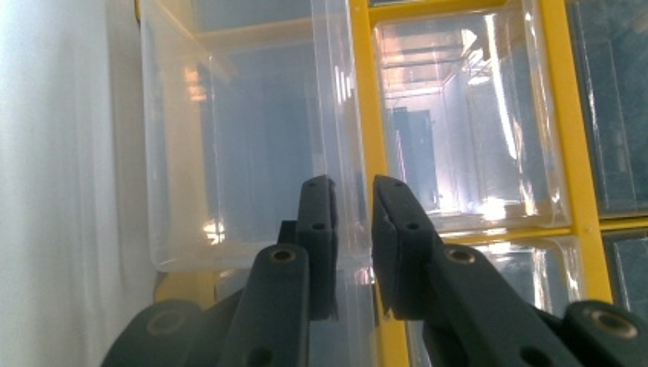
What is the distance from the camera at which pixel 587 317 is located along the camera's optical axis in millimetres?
56

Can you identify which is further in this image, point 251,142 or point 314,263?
point 251,142

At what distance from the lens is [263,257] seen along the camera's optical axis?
71mm

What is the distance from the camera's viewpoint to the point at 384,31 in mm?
178

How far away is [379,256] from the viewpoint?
0.085m

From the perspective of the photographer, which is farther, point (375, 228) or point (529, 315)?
point (375, 228)

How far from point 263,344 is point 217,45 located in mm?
159

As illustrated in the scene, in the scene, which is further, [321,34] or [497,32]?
[497,32]

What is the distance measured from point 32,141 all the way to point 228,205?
8.7cm

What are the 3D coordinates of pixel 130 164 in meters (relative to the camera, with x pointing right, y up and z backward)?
(-0.085, 0.008, -0.146)

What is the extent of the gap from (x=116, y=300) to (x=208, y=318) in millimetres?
78

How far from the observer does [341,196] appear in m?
0.090

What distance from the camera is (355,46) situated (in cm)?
16.7

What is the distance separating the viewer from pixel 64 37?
12.3cm

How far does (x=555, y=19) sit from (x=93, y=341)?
23.3 centimetres

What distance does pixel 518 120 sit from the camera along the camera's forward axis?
0.601 ft

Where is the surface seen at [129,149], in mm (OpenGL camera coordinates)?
(-86, 15, -146)

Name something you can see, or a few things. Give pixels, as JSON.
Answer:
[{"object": "drawer", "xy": [230, 153]}]
